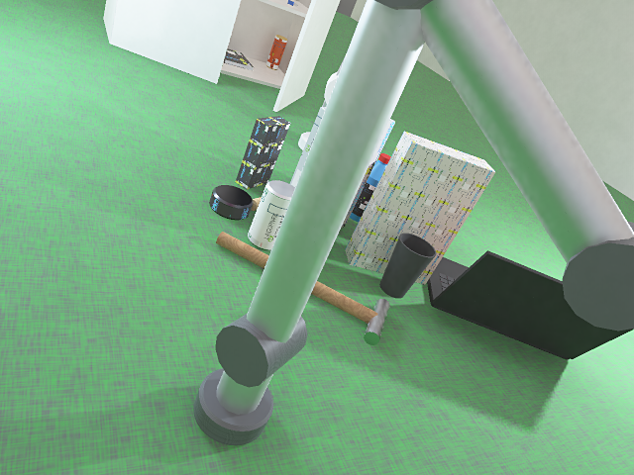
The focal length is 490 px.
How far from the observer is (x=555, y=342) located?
99.0 centimetres

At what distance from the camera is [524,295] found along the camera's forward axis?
2.946 feet

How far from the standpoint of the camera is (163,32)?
1575 mm

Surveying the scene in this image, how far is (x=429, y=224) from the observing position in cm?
97.8

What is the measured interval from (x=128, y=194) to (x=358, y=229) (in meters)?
0.453

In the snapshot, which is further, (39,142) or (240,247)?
(39,142)

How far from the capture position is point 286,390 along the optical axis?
671mm

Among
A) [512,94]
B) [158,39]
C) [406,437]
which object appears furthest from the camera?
[158,39]

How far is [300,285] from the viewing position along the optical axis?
477 millimetres

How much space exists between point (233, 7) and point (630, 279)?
1.484m

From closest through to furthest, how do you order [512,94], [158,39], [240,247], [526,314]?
[512,94], [240,247], [526,314], [158,39]

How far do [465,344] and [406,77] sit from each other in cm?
66.6

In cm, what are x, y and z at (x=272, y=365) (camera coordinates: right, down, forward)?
(-4.5, 13.2, 50.6)

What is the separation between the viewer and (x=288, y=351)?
53.0 cm

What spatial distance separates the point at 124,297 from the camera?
700 millimetres

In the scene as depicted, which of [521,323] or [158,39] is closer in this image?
[521,323]

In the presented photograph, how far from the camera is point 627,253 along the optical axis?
0.361 m

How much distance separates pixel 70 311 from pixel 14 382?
0.125m

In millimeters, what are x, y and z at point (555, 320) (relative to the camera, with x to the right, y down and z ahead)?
(452, 157, 932)

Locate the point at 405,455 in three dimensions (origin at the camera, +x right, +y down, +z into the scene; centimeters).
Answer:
(11.8, 29.2, 65.6)

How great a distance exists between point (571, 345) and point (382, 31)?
0.858 m

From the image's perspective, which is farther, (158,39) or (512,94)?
(158,39)

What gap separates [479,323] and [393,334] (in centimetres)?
23.8
